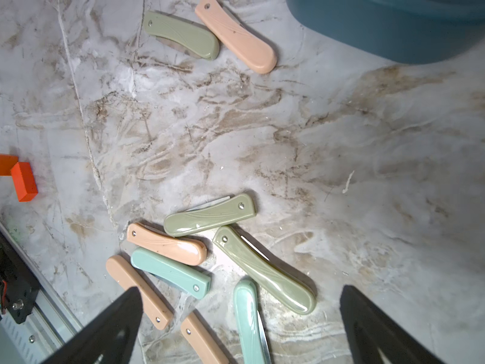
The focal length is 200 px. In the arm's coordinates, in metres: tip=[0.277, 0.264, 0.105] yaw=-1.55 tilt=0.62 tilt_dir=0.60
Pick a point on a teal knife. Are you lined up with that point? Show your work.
Teal knife: pixel (246, 315)
Spot straight below the gripper: (280, 248)
Error right in the image ≈ -0.028 m
Error up in the image ≈ -0.054 m
Image right, in the arm's axes = (cos(yaw), sin(yaw)) = (cos(-1.55), sin(-1.55)) = (0.021, -1.000)
Image up, in the arm's axes = (-sin(yaw), cos(yaw)) = (1.000, 0.021)
Move = error right * image right + error up * image up = -0.028 * (0.021, -1.000) + (-0.054) * (1.000, 0.021) = (-0.055, 0.027) m
Goal = tip + move = (0.277, 0.264) + (-0.055, 0.027) = (0.222, 0.291) m
Length of the move = sqrt((-0.055)^2 + 0.027^2) = 0.061 m
Lined up (within 0.02 m)? 0.061 >= 0.02, so no
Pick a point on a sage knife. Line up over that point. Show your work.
Sage knife: pixel (264, 271)
Spot straight below the gripper: (280, 248)
Error right in the image ≈ -0.011 m
Error up in the image ≈ -0.017 m
Image right, in the arm's axes = (cos(yaw), sin(yaw)) = (cos(-1.55), sin(-1.55)) = (0.021, -1.000)
Image up, in the arm's axes = (-sin(yaw), cos(yaw)) = (1.000, 0.021)
Move = error right * image right + error up * image up = -0.011 * (0.021, -1.000) + (-0.017) * (1.000, 0.021) = (-0.017, 0.011) m
Goal = tip + move = (0.277, 0.264) + (-0.017, 0.011) = (0.260, 0.275) m
Length of the move = sqrt((-0.017)^2 + 0.011^2) = 0.02025 m
Already lined up (within 0.02 m)? 0.02025 >= 0.02, so no
